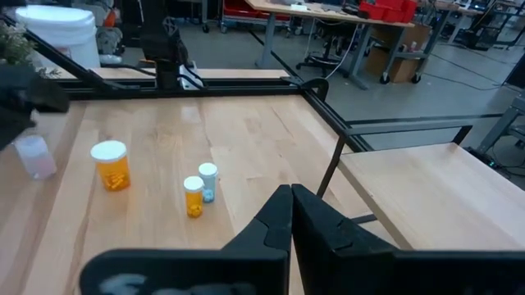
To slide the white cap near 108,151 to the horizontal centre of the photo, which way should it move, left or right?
Right.
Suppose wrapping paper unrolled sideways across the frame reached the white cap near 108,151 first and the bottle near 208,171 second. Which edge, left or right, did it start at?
Left.
